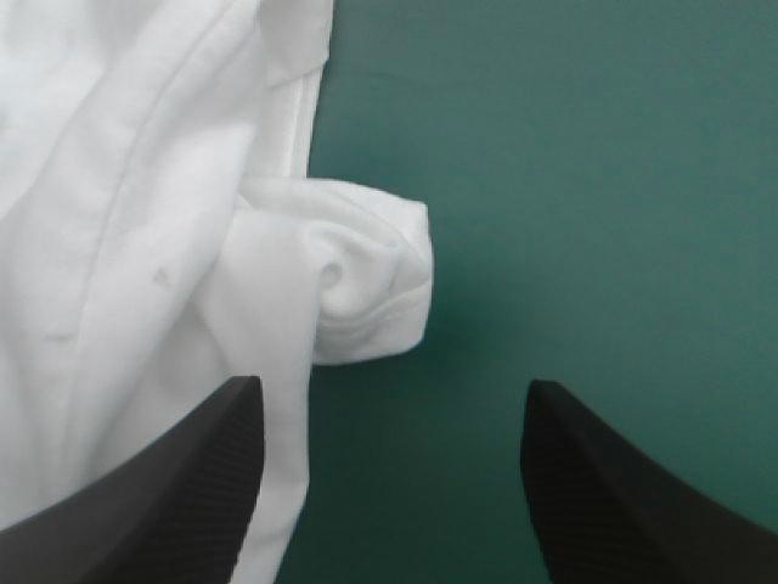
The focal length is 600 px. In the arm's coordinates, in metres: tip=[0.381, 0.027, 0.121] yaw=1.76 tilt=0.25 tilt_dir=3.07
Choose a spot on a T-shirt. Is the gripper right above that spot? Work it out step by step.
T-shirt: at (365, 274)
Spot straight below the gripper: (381, 361)
Gap right in the picture ≈ -0.006 m
Gap up in the picture ≈ 0.028 m
Picture right, in the arm's axes = (cos(yaw), sin(yaw)) = (cos(1.76), sin(1.76)) = (-0.188, 0.982)
Picture up, in the arm's axes = (-sin(yaw), cos(yaw)) = (-0.982, -0.188)
Move = gap right × picture right + gap up × picture up = -0.006 × (-0.188, 0.982) + 0.028 × (-0.982, -0.188) = (-0.026, -0.011) m
Target = tip + move = (0.381, 0.027) + (-0.026, -0.011) = (0.355, 0.016) m
Length of the move = √((-0.026)² + (-0.011)²) = 0.028 m
Lined up (within 0.02 m)? 0.028 ≥ 0.02, so no
